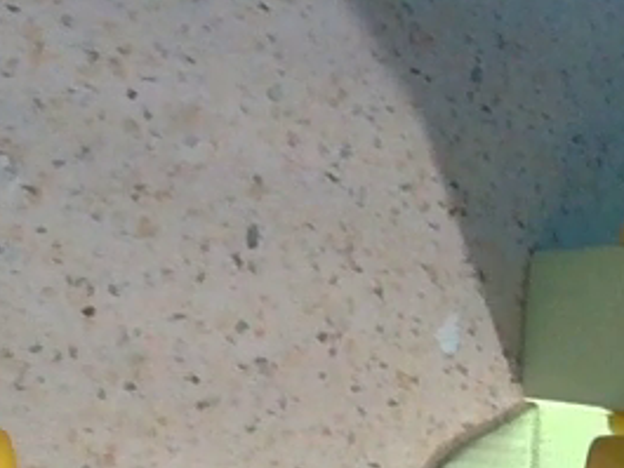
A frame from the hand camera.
Q: Which one is farther, camera-wise: point [535, 45] or point [312, 8]? Reply in plain English.
A: When point [535, 45] and point [312, 8] are compared by camera distance, the farther is point [535, 45].
